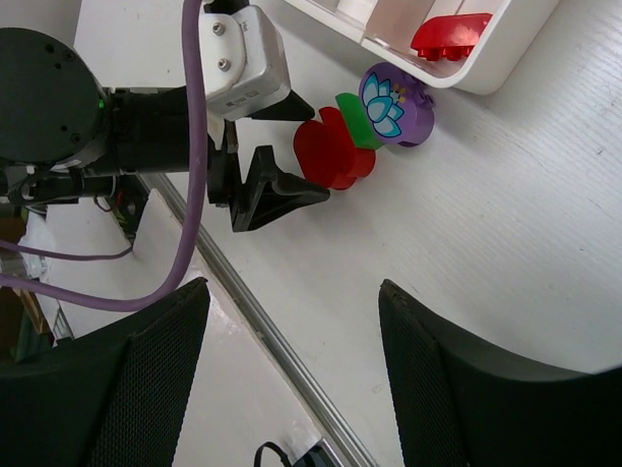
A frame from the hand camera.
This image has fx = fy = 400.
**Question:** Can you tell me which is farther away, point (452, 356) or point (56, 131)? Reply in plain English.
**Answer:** Point (56, 131) is further away.

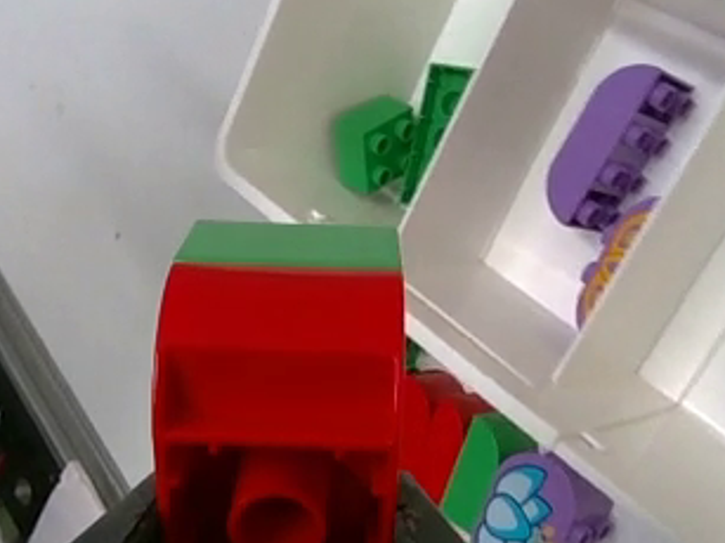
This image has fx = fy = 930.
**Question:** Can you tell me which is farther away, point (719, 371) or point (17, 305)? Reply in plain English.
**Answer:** Point (17, 305) is further away.

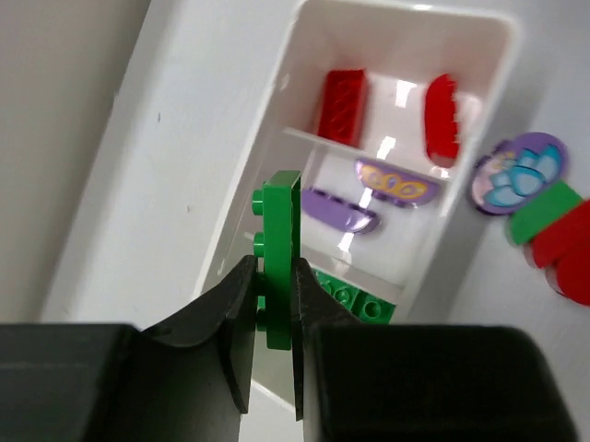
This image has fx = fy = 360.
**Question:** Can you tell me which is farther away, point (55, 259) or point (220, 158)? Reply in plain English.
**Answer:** Point (55, 259) is further away.

